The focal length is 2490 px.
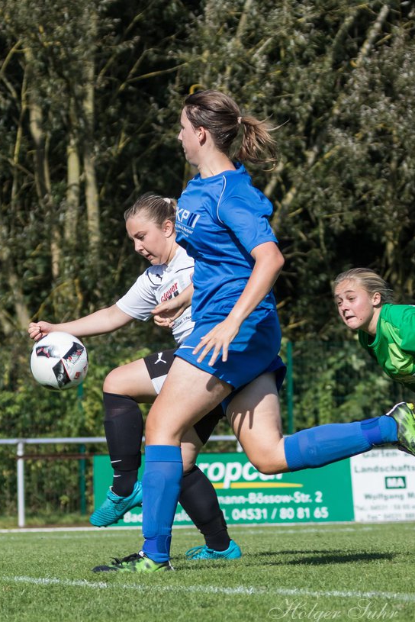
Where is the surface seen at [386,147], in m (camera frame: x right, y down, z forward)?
(2.72, -2.48, 38.02)

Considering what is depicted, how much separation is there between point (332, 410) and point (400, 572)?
24191 mm

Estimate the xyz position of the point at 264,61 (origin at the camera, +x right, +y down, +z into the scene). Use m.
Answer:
(0.83, -3.64, 36.51)

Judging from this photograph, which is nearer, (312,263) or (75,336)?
(75,336)

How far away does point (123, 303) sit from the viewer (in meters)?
14.0

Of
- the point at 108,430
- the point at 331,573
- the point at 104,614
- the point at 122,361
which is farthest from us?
the point at 122,361

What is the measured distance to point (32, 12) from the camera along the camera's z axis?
34785 millimetres

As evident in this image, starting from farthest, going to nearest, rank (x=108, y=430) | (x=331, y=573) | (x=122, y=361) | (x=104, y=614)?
1. (x=122, y=361)
2. (x=108, y=430)
3. (x=331, y=573)
4. (x=104, y=614)

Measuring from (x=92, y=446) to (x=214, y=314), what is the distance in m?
23.2

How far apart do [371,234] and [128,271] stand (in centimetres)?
393

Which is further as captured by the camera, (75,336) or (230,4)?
(230,4)

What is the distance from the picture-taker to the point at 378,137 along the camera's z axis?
125ft

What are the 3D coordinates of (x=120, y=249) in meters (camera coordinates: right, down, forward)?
(-1.40, -0.99, 40.08)

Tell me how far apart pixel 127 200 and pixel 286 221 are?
3.90 meters

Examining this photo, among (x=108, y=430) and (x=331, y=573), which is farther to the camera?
(x=108, y=430)

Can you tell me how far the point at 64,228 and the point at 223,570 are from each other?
26.6m

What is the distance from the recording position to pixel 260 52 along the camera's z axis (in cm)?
3676

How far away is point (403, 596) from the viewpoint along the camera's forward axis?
9.55 meters

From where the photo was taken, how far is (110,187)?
41035mm

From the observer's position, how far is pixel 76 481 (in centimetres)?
3443

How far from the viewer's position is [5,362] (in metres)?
35.5

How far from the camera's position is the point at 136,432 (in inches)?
544

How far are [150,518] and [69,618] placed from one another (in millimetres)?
2678
